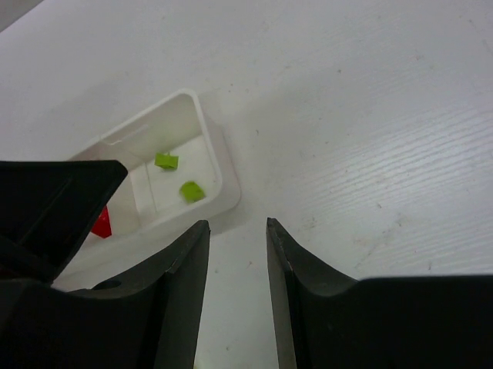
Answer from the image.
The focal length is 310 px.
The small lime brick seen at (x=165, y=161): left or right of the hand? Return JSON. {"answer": "left"}
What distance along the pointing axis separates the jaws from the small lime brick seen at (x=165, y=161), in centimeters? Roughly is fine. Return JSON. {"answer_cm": 13}
